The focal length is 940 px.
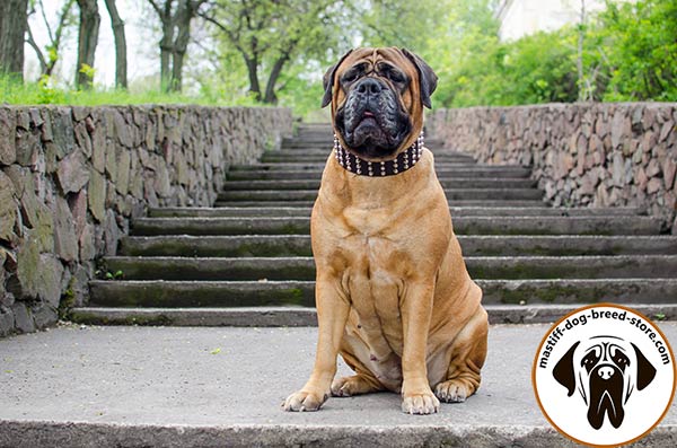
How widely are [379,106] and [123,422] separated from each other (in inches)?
67.1

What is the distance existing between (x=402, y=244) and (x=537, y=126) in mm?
8967

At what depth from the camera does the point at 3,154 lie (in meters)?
6.14

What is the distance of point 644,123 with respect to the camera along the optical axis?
9.38 metres

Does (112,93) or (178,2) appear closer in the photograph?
(112,93)

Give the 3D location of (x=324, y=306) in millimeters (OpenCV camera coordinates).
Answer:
(-61, 354, 4055)

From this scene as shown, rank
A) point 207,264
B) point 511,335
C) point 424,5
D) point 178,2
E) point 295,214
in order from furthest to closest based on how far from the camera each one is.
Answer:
point 424,5, point 178,2, point 295,214, point 207,264, point 511,335

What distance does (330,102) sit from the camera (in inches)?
164

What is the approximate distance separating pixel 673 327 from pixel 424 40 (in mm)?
24581

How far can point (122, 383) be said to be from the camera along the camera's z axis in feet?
16.5

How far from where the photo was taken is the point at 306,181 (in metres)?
12.1

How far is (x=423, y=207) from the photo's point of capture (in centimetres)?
410

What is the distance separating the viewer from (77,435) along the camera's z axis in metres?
3.97

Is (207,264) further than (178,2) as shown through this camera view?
No

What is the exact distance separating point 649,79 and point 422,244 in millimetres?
8663

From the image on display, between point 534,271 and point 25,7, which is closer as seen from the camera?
point 534,271

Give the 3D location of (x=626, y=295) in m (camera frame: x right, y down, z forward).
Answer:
(2.37, 0.58, 7.75)

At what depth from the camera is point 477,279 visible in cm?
806

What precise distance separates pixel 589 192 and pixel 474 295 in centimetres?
673

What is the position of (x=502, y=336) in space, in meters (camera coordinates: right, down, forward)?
(1.17, 0.81, 6.75)

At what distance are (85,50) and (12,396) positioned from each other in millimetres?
10180

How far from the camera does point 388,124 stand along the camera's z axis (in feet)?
12.8

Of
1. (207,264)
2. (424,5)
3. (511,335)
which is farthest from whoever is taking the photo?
(424,5)
